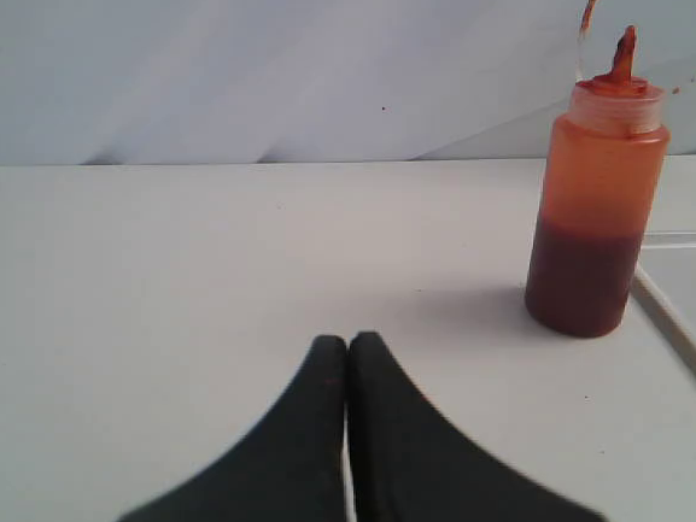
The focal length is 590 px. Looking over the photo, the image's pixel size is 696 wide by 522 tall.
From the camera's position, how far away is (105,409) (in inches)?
14.19

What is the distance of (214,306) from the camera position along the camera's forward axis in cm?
44.5

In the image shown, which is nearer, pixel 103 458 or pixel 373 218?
pixel 103 458

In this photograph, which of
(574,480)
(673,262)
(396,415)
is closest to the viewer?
(396,415)

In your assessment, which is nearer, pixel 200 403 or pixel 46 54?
pixel 200 403

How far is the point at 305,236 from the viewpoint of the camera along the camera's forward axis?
21.06 inches

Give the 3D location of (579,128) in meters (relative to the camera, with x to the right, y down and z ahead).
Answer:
(0.143, -0.082, 0.369)

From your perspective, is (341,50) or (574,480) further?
(341,50)

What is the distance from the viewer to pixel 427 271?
1.598 ft

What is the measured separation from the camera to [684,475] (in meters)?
0.318

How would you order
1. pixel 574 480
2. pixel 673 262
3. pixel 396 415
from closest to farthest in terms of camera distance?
pixel 396 415 < pixel 574 480 < pixel 673 262

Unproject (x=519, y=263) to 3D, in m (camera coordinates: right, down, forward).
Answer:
(0.143, 0.002, 0.500)

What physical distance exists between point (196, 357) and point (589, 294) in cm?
26.5

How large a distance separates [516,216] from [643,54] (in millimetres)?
249

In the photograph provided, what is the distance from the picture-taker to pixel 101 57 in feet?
1.995

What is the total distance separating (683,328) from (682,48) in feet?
1.242

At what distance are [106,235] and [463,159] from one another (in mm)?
389

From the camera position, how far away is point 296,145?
0.674 metres

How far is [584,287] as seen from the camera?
40.0cm

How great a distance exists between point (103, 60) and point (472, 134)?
16.01 inches

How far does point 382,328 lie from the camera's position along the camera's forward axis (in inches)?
16.62

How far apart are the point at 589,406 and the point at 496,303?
0.111m

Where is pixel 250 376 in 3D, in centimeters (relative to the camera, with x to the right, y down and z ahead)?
(-6.2, 7.4, 38.1)
